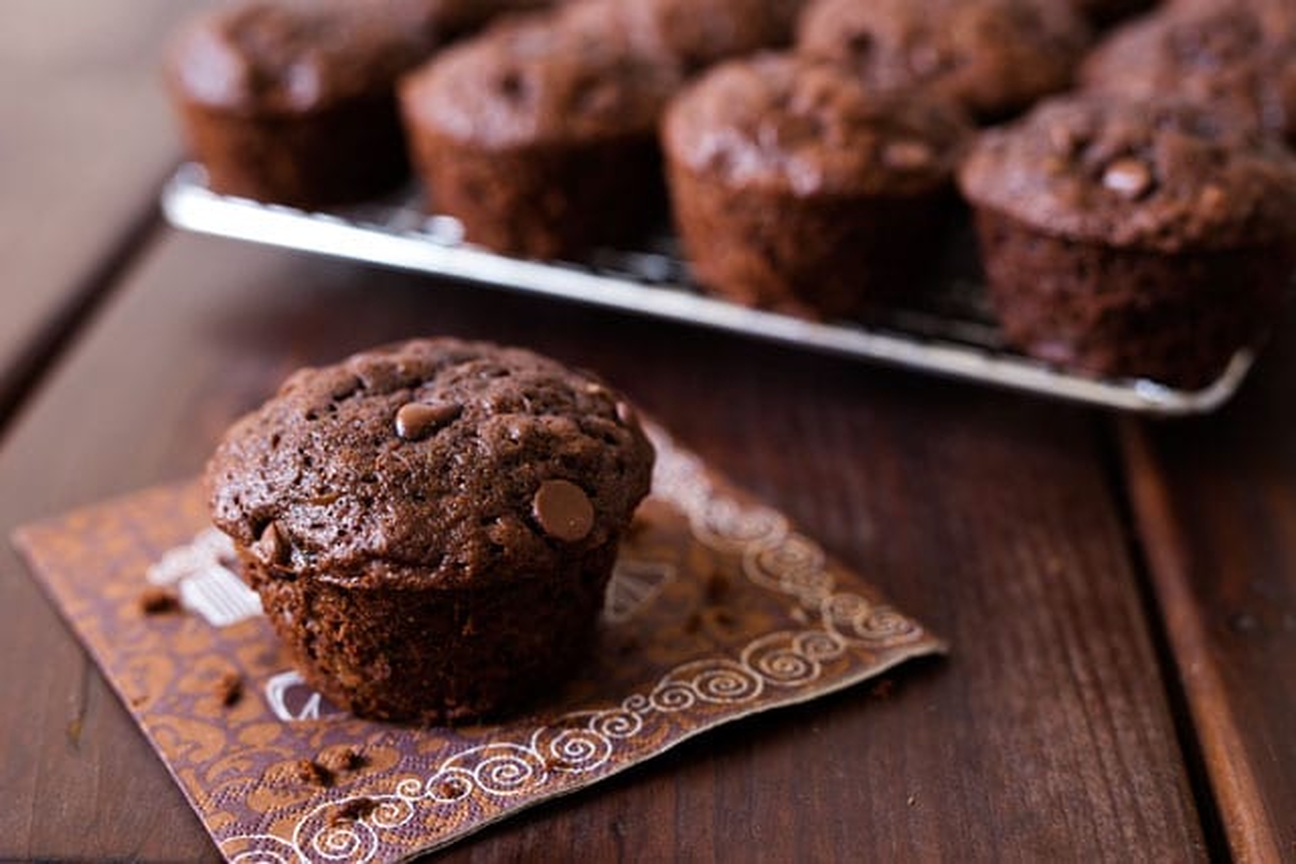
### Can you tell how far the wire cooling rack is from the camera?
about 515 millimetres

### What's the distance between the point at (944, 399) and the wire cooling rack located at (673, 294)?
about 67 millimetres

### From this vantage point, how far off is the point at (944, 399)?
about 513 millimetres

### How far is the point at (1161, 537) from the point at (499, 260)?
about 172 millimetres

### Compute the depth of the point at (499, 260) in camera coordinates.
about 535 millimetres

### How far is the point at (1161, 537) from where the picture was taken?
about 462 millimetres

